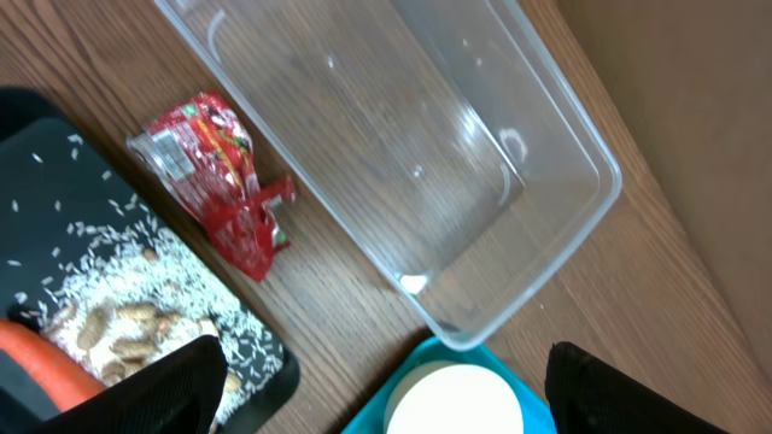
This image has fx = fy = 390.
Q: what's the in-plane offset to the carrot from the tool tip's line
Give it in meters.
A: 0.212 m to the left; 0.138 m down
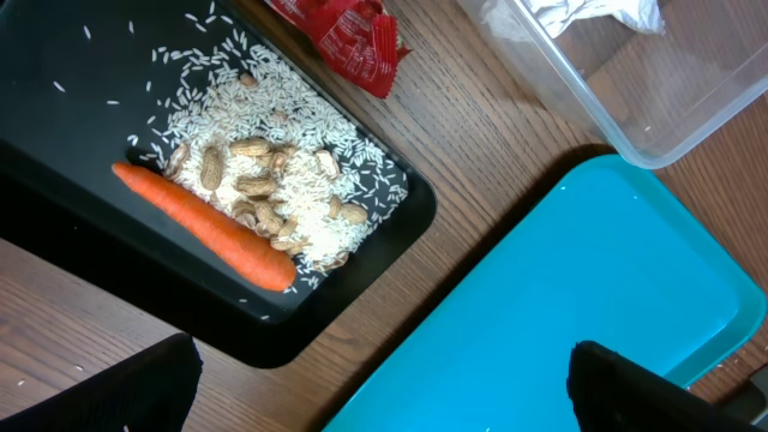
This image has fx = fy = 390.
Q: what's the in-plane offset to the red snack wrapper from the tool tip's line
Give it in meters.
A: 0.018 m to the left; 0.071 m up
